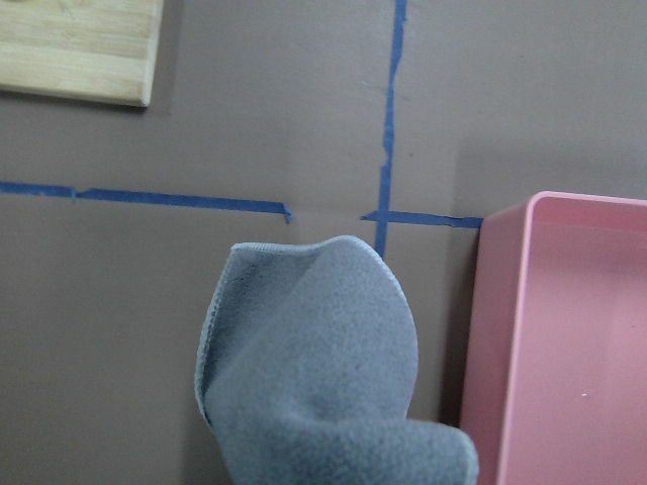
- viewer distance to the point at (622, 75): 43.5 centimeters
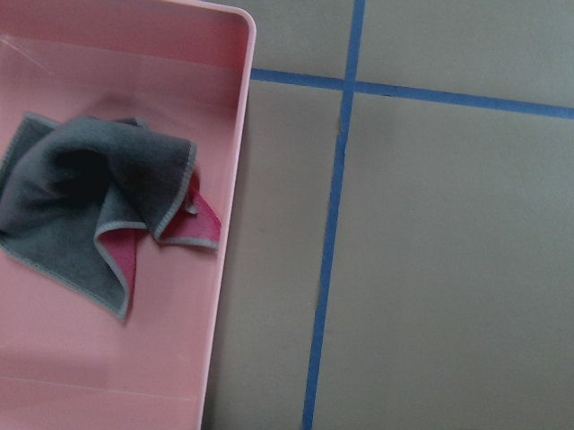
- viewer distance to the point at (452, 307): 38.8 centimeters
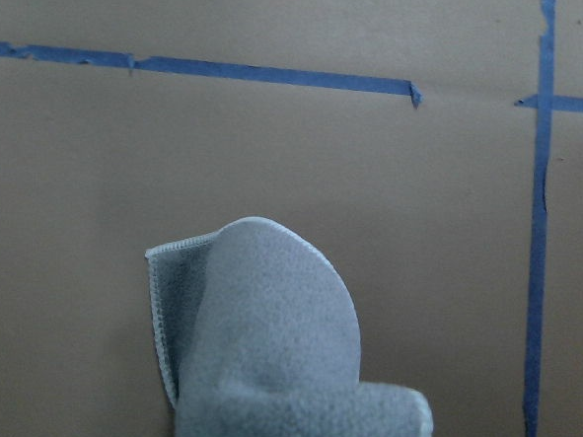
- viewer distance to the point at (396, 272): 28.4 centimeters
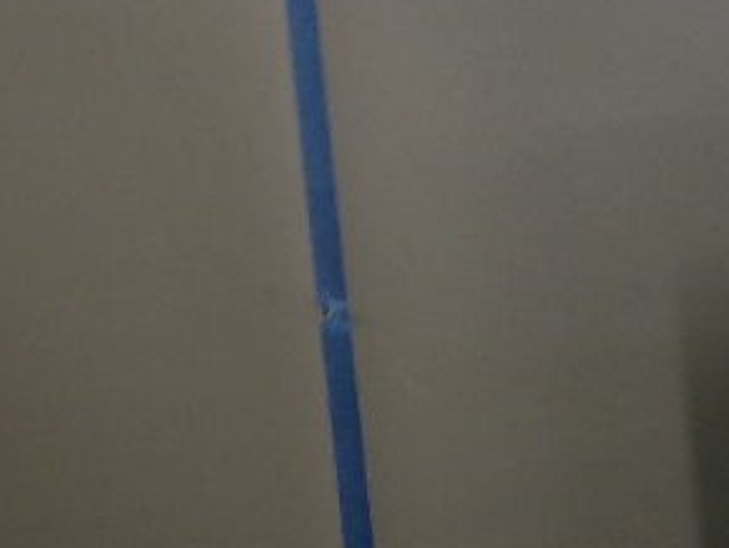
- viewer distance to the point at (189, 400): 37.7 centimeters
